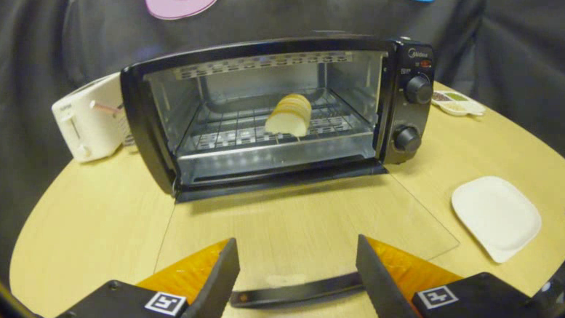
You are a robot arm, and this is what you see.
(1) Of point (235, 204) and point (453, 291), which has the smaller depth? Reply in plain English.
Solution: Should be point (453, 291).
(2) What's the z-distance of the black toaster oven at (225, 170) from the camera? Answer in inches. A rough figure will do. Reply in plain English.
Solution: About 12 inches.
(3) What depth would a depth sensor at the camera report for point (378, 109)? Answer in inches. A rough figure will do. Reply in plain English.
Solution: Roughly 11 inches from the viewpoint.
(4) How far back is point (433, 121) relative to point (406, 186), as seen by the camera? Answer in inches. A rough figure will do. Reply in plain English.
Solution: 6 inches more distance.
